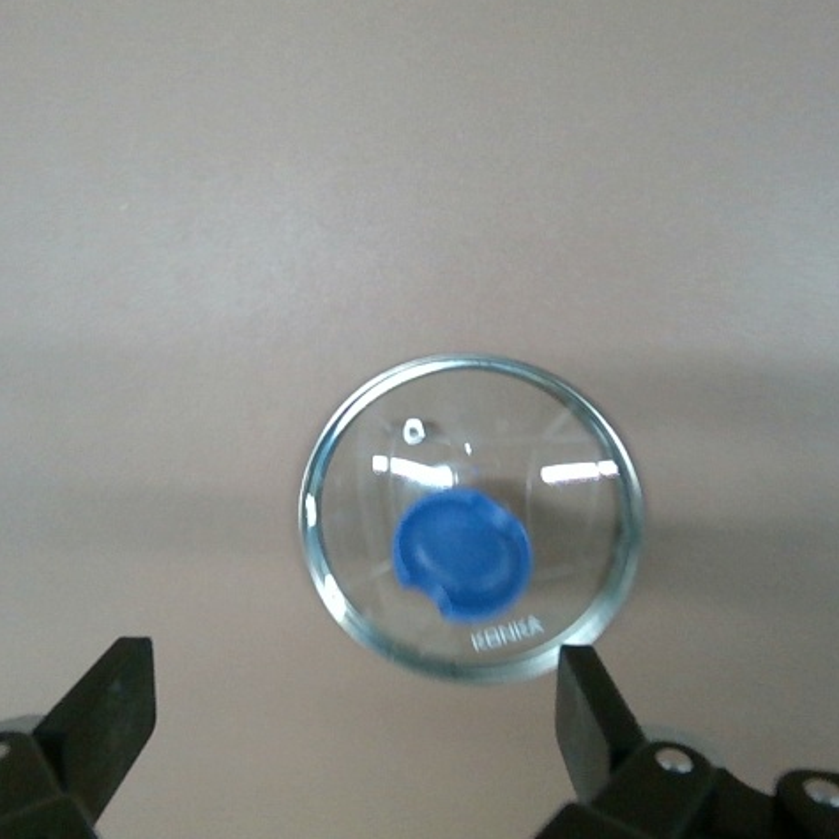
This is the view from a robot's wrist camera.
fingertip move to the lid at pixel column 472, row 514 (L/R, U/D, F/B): 42 millimeters right, 9 millimeters up and 140 millimeters forward
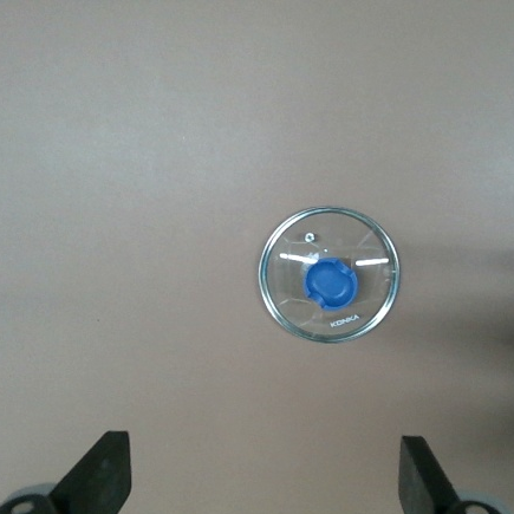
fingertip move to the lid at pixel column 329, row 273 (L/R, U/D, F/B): 49 millimeters right, 48 millimeters up and 365 millimeters forward
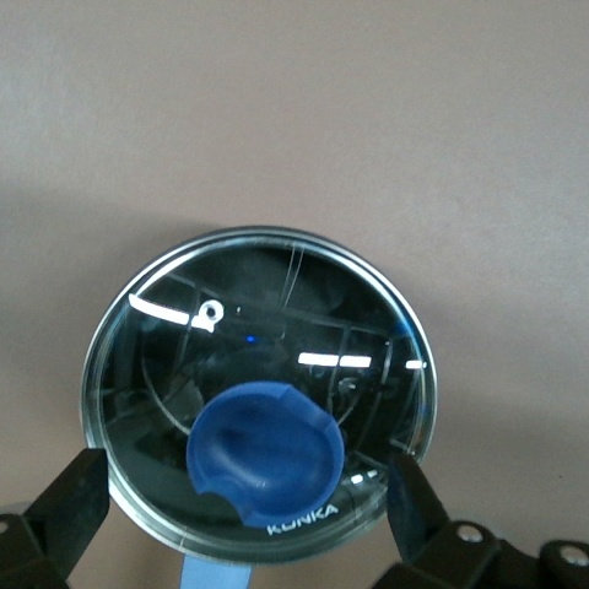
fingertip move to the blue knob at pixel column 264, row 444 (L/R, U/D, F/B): 5 millimeters right, 4 millimeters up and 22 millimeters forward
